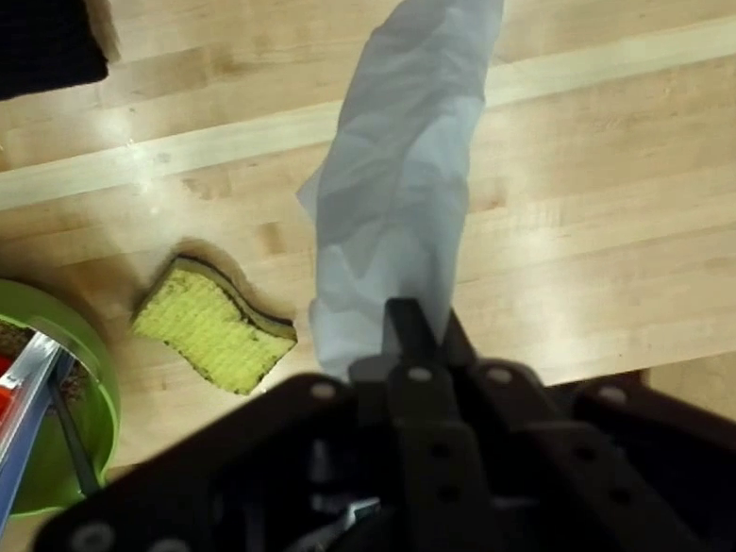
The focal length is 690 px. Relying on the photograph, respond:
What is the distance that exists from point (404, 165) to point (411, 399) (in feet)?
0.227

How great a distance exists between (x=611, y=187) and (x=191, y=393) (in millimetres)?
365

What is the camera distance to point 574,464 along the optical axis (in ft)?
0.322

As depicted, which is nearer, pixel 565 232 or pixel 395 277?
pixel 395 277

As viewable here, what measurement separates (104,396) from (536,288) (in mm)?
340

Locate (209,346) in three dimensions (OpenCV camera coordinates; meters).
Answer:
(-0.120, 0.053, 0.512)

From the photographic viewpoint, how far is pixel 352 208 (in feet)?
0.573

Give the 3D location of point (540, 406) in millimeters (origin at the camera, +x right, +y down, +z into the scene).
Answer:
(29, 22, 121)

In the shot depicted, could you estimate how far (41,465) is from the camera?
506 mm

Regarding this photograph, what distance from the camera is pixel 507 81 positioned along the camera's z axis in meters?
0.471

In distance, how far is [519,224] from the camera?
527mm

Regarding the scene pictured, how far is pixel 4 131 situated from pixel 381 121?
1.195 feet

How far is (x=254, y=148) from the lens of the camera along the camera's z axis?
46.9 cm

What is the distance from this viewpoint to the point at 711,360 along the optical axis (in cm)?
104.4

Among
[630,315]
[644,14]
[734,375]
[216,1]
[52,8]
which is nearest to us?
[52,8]

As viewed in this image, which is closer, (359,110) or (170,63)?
(359,110)

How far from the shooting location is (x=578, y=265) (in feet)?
1.815

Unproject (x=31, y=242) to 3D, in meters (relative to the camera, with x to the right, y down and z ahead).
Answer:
(-0.244, -0.024, 0.481)

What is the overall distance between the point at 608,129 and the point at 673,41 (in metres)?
0.066

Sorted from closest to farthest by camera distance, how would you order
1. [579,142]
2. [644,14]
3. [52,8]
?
[52,8], [644,14], [579,142]

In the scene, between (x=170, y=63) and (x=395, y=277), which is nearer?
(x=395, y=277)

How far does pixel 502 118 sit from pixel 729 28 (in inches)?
5.98

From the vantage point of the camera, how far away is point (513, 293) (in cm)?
55.9
